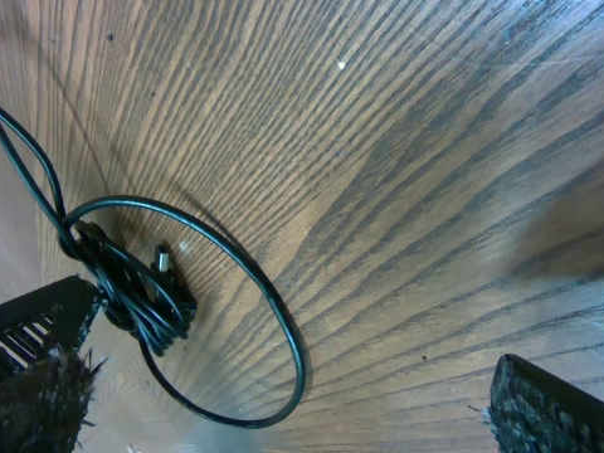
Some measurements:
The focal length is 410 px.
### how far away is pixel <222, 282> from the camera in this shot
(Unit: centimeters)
The depth is 21.5 centimeters.

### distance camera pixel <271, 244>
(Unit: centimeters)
I'd say 16.9 centimeters.

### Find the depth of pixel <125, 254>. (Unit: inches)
It's roughly 8.8 inches from the lens.

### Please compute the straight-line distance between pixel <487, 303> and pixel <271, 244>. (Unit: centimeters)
They're about 8.5 centimeters apart.

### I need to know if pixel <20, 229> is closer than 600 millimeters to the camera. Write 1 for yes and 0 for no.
1

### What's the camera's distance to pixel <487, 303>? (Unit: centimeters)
Depth: 11.9 centimeters.

